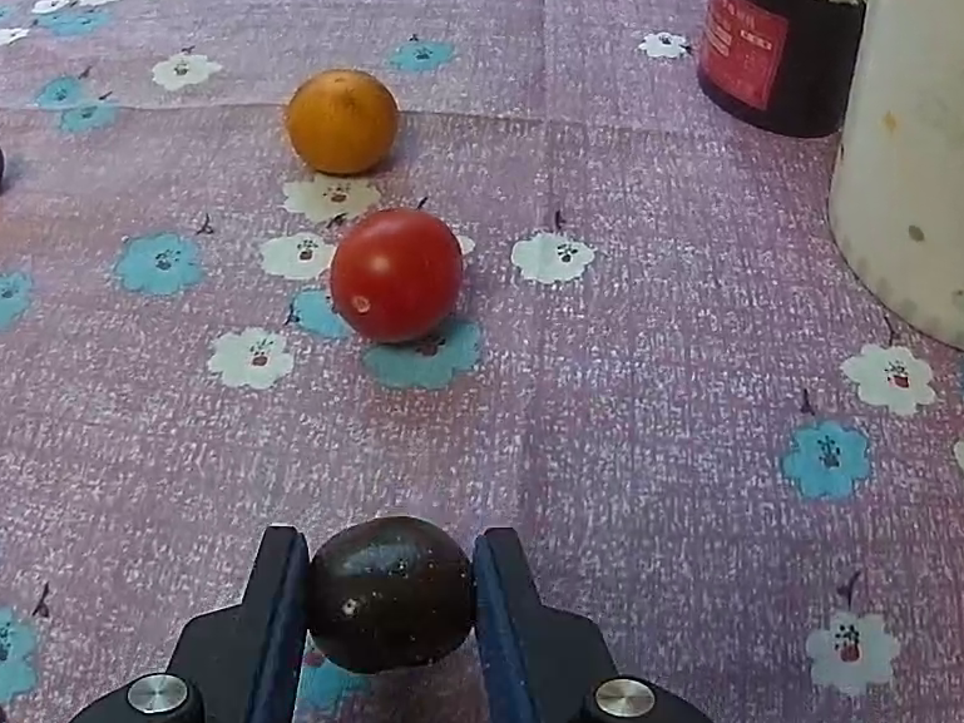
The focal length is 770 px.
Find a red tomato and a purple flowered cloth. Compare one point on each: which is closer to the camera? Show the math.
Red tomato: pixel (398, 265), depth ≈ 16.2 cm
Purple flowered cloth: pixel (529, 20), depth ≈ 27.6 cm
Compare the depths: 16.2 < 27.6
Answer: red tomato
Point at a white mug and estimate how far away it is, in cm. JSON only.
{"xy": [962, 117], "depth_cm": 12.5}
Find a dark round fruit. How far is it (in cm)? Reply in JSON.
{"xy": [390, 580], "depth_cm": 10.9}
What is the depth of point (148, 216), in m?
0.216
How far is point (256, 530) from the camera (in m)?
0.151
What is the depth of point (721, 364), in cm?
16.8
